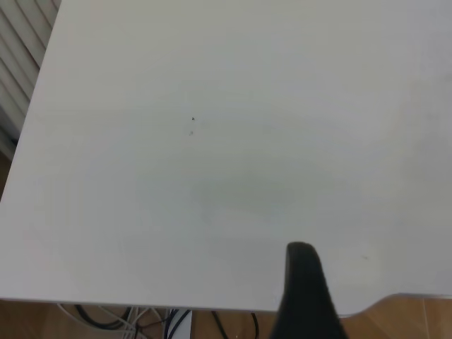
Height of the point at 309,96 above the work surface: 0 millimeters
